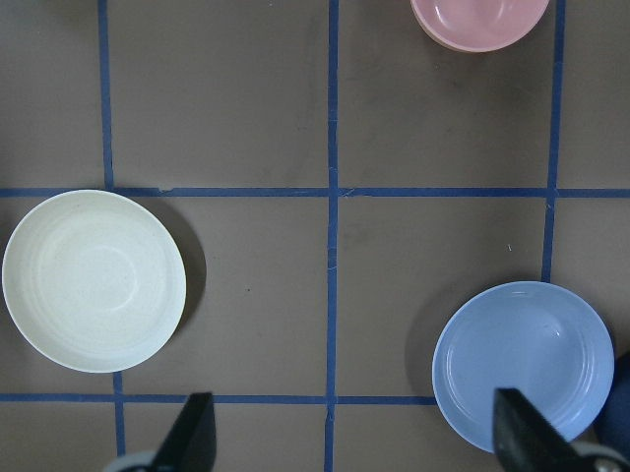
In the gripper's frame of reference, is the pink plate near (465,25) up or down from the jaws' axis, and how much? Up by 9.5 in.
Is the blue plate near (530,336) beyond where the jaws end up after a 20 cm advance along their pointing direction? Yep.
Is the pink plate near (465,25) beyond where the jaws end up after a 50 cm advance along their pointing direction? Nope.
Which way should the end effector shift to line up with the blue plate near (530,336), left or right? Right.
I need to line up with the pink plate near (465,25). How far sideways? Right by 5.5 in.
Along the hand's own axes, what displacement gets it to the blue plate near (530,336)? Right by 8.9 in, down by 3.7 in, forward by 13.6 in.
